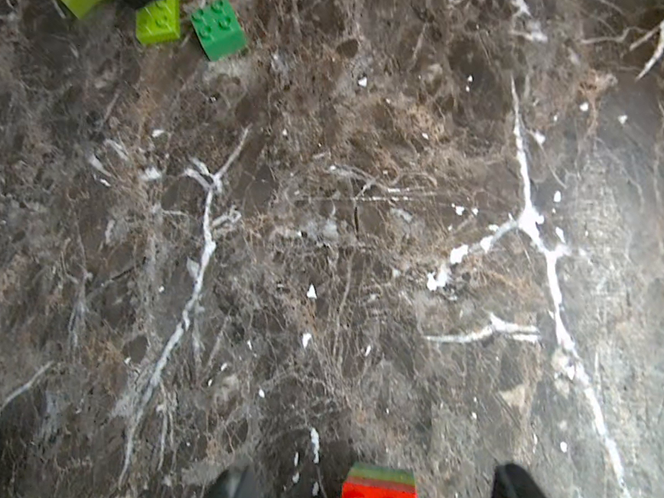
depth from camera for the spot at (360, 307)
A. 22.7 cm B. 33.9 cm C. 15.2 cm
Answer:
B
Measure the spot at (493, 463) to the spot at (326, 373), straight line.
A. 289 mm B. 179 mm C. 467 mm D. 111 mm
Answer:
D
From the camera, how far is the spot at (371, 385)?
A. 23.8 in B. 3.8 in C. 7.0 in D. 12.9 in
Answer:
D
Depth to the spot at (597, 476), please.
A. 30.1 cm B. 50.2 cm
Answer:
A
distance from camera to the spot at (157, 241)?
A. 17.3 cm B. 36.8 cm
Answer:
B
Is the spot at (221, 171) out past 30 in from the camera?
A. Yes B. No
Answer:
B
